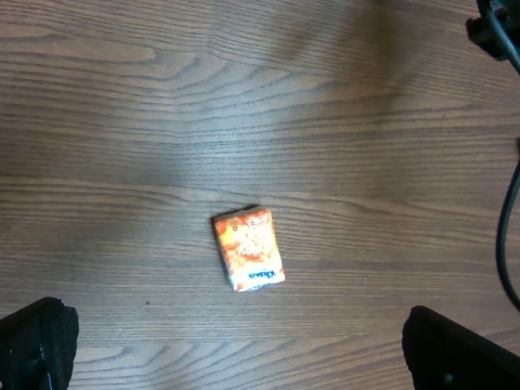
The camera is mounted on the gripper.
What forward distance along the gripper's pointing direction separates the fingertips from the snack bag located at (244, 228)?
It's 208 mm.
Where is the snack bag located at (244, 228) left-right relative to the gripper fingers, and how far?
My estimate is 6 mm right.
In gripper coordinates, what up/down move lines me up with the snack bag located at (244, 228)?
Move 97 mm down.
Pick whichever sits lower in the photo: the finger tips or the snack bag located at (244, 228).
In the photo, the finger tips appear lower than the snack bag located at (244, 228).
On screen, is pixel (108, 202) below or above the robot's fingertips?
In the picture, pixel (108, 202) is above the robot's fingertips.
